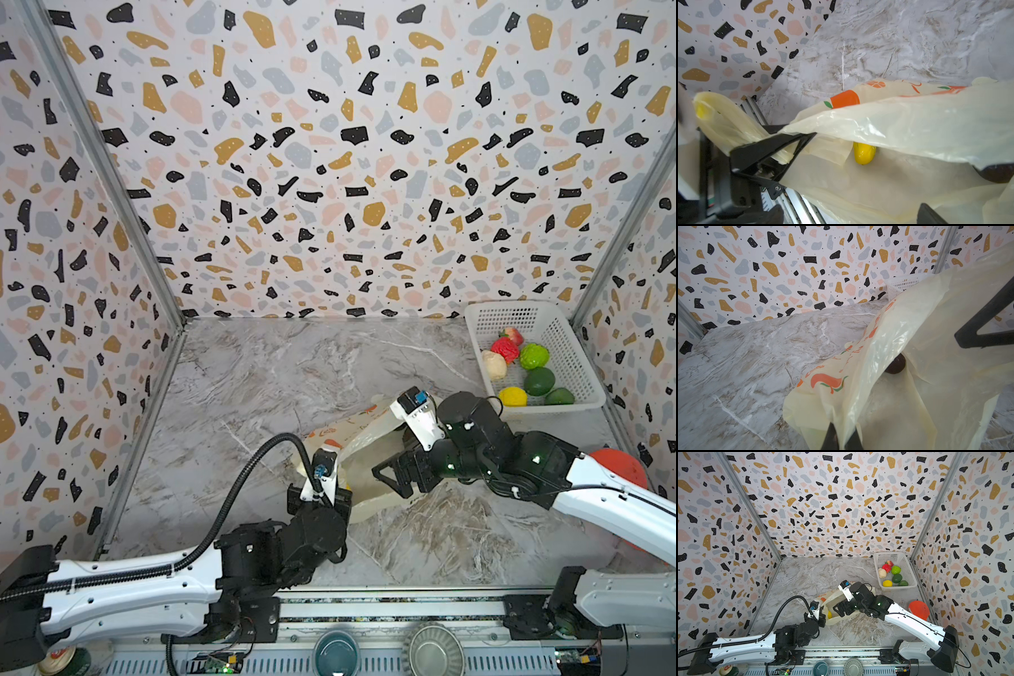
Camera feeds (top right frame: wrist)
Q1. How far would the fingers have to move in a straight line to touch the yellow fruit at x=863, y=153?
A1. Distance is 208 mm.

